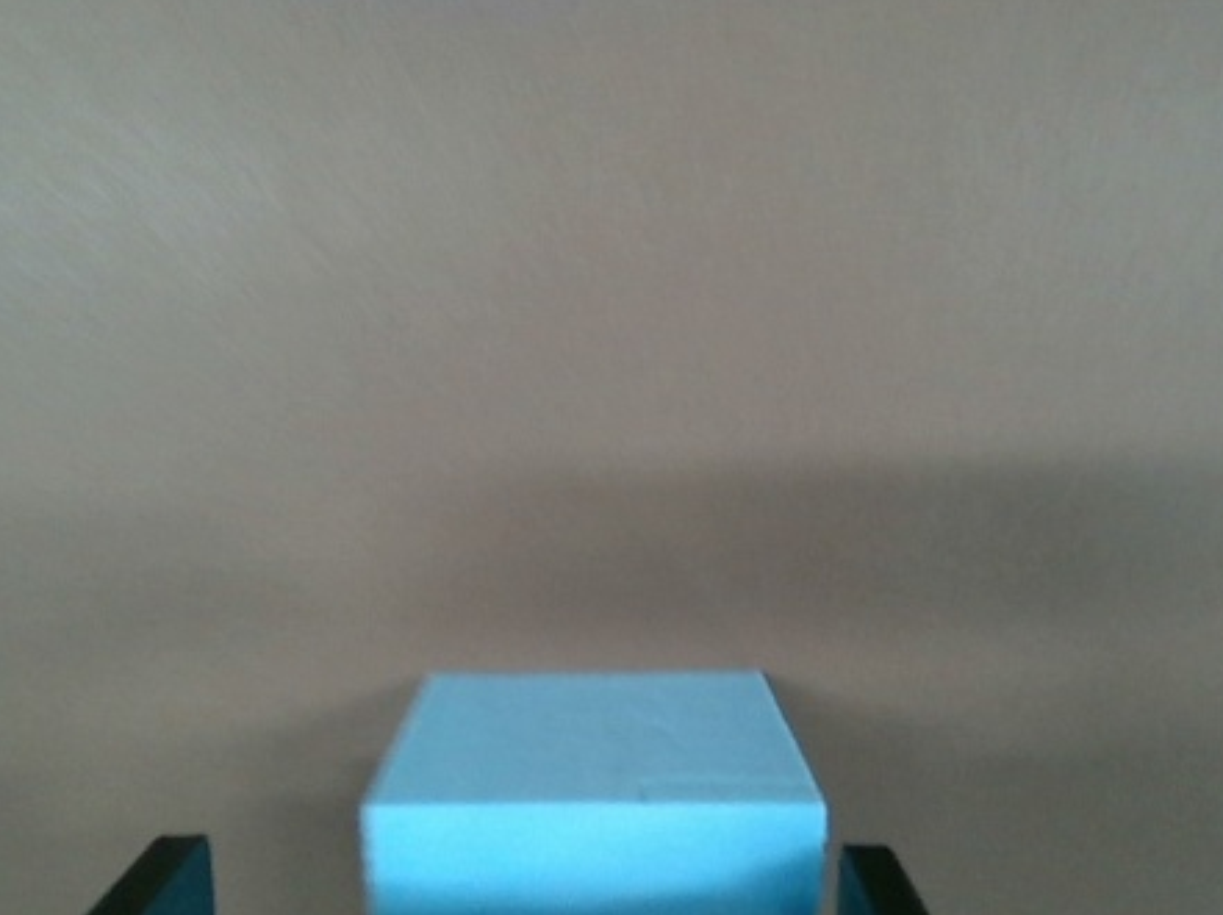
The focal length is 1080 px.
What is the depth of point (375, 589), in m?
0.20
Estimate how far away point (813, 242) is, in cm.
19.5
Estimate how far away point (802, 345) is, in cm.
19.7
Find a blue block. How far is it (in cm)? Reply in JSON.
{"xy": [594, 847], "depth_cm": 14.4}
